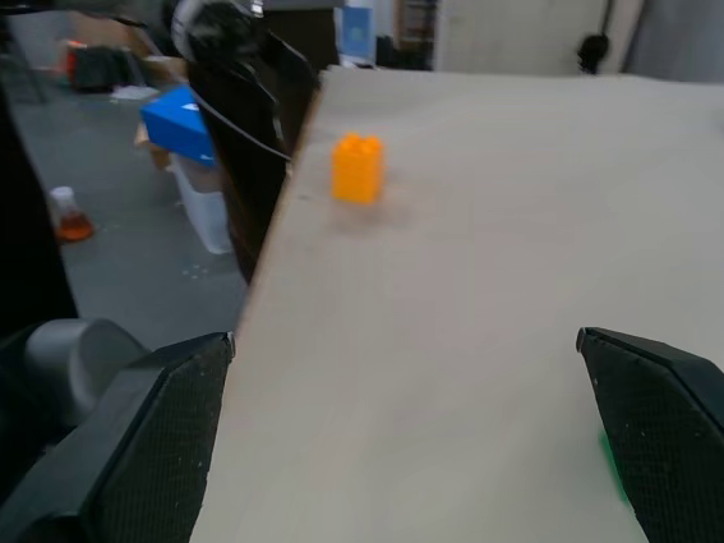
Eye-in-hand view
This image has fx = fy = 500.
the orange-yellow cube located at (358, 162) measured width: 4 centimetres.
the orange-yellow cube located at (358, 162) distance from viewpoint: 36 centimetres.
